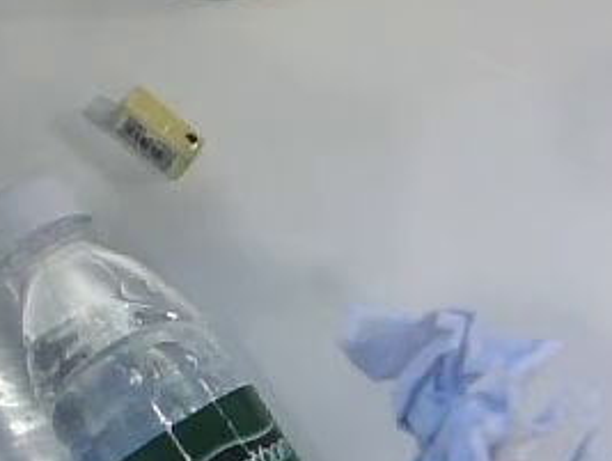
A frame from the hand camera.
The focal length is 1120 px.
For this image, determine the depth of the point at (60,83). Give it in centimeters. No need to be exact. Answer in JSON.
Answer:
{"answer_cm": 45}
Compute the depth of the point at (69,235) in camera coordinates. Give it in centimeters. No need to be exact. Answer in JSON.
Answer:
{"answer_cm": 38}
how far apart the point at (120,115) and the point at (69,235)
Give it in centimeters. No need to be exact. Answer in JSON.
Answer:
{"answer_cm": 7}
Please tell me the depth of the point at (555,184) as seen from the camera. Give it in centimeters. No need to be exact. Answer in JSON.
Answer:
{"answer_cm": 53}
Say the depth of the point at (14,276). Give it in centimeters. No need to be exact. Answer in JSON.
Answer:
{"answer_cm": 39}
What is the depth value of the point at (207,219) in centimeters? No need to be exact. Answer in JSON.
Answer:
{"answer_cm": 45}
